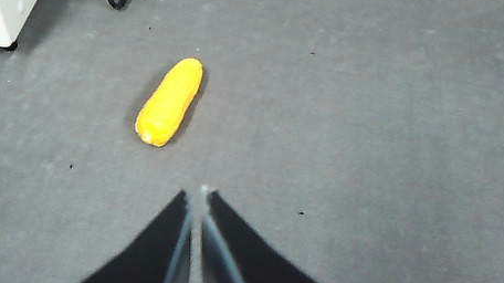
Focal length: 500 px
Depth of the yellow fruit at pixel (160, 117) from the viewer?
roughly 21.0 inches
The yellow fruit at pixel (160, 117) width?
roughly 1.6 inches
